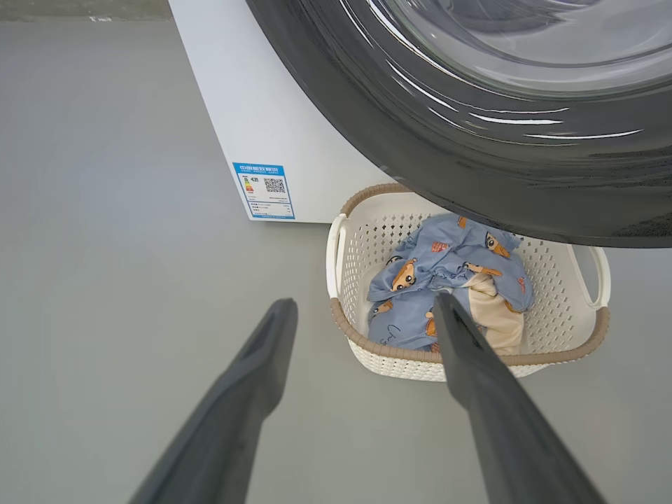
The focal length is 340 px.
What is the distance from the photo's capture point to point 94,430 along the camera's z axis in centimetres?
39.2

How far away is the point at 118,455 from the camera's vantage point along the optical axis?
0.38 m

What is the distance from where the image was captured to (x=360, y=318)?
42.1 cm

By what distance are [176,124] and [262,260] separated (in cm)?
37.9

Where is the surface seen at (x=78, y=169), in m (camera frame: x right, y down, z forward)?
(-0.441, -0.142, 0.627)

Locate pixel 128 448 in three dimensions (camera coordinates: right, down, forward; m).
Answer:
(-0.216, 0.205, 0.380)

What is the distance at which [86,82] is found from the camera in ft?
2.60

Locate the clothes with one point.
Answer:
(445, 274)

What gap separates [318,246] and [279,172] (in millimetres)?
128

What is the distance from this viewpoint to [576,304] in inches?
13.20

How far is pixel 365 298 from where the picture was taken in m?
0.44

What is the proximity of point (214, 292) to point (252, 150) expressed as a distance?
19.7 cm

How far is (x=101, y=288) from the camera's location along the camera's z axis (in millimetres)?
492

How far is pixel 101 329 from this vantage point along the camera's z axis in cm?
45.8

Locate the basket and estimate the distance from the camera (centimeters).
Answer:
(404, 365), 32.1 centimeters

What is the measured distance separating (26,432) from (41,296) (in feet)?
0.57

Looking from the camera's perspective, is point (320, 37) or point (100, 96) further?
point (100, 96)

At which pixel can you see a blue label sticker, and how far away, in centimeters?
(264, 191), 47.1 centimeters

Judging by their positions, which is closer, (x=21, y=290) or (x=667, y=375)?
(x=667, y=375)

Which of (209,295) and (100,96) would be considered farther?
(100,96)
